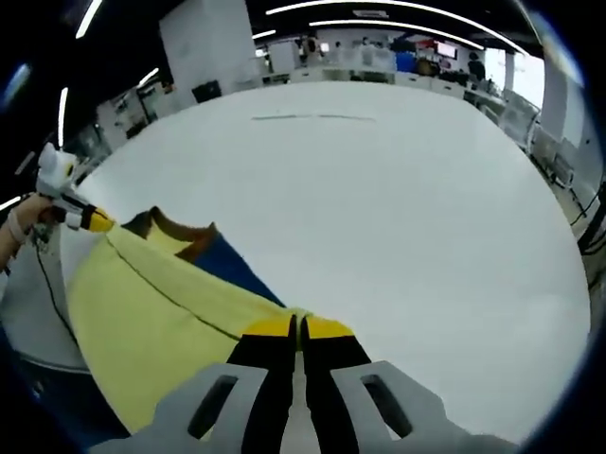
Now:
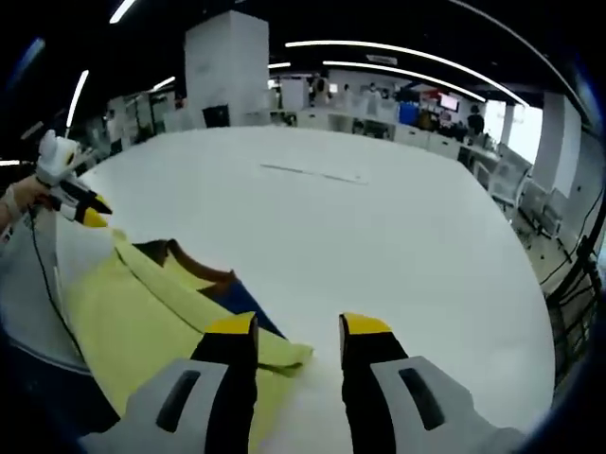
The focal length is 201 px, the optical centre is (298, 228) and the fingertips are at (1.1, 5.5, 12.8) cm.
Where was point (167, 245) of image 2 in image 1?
[150, 214]
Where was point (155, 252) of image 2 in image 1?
[140, 225]
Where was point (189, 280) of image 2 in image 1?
[169, 245]
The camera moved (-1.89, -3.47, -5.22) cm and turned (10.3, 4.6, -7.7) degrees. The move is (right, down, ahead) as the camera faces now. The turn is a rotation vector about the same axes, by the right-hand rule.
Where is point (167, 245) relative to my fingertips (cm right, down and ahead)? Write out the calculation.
Match in image 1: (150, 214)
Lens distortion: too large to triangulate
Depth by eye ≈ 25.7 cm
Right of the camera ≈ -19.9 cm
Down from the camera ≈ 2.6 cm
Offset = (right, down, depth) - fingertips = (-19.9, 2.6, 25.7) - (1.1, 5.5, 12.8) = (-21.0, -2.9, 12.9) cm
Between the fingers? no
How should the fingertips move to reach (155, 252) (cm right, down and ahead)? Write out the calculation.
Match in image 1: (140, 225)
Lens distortion: too large to triangulate
Depth by eye ≈ 25.0 cm
Right of the camera ≈ -21.9 cm
Down from the camera ≈ 3.7 cm
Offset = (right, down, depth) - fingertips = (-21.9, 3.7, 25.0) - (1.1, 5.5, 12.8) = (-23.0, -1.8, 12.2) cm
Between the fingers? no
